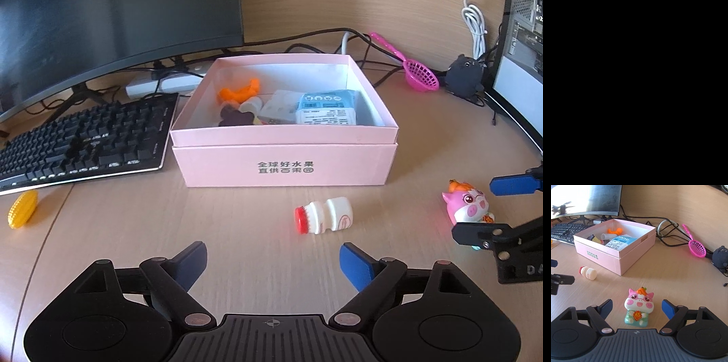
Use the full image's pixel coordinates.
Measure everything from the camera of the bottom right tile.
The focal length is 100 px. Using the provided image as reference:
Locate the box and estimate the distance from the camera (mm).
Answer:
(622, 261), 217 mm

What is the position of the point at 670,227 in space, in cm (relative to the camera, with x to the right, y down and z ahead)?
(13.6, -20.3, 40.6)

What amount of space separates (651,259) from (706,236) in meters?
0.276

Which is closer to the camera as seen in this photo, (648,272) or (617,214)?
(648,272)

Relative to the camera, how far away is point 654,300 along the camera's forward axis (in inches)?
8.01

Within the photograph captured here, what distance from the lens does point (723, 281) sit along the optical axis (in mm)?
266

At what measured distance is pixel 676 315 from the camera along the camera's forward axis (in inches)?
2.92

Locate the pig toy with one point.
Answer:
[639,307]

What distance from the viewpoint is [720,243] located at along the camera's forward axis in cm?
32.0

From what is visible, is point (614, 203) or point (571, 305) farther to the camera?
point (614, 203)

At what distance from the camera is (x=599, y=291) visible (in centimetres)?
20.6

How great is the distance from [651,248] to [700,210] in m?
0.269

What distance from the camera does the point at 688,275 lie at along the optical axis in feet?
0.870

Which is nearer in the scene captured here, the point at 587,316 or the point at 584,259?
the point at 587,316

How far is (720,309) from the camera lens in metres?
0.190

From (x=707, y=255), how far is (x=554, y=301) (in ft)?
1.722

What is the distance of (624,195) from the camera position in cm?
39.3

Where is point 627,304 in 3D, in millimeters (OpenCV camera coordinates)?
(-20, 51, 160)

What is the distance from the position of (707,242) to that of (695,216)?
0.396ft
